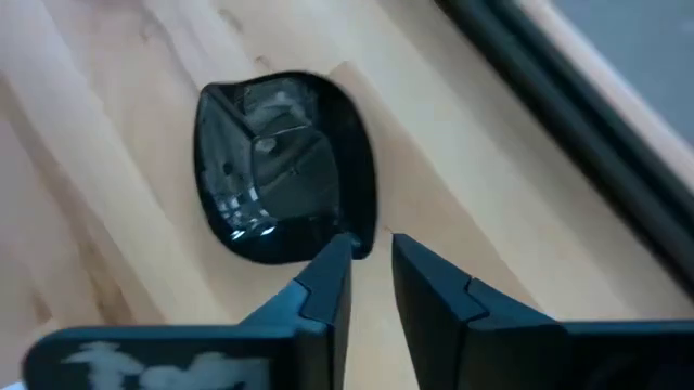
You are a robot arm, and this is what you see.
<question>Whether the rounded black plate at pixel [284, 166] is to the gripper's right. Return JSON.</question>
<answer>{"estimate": false}</answer>
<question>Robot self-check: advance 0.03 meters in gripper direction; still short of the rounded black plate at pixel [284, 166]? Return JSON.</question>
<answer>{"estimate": true}</answer>
